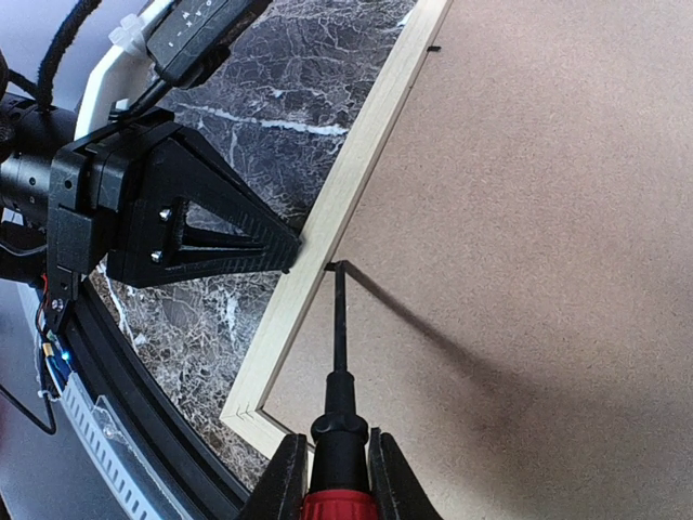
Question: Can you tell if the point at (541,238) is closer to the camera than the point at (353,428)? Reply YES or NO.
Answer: NO.

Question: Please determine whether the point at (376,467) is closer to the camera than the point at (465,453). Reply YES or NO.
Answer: YES.

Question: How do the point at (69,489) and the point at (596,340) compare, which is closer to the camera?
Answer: point at (596,340)

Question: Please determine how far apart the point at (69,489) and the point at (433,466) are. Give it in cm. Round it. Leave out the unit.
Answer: 37

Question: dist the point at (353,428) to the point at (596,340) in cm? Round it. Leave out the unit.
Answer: 11

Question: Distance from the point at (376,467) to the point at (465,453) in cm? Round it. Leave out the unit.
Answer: 9

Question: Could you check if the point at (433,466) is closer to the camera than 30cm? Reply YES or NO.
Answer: YES.

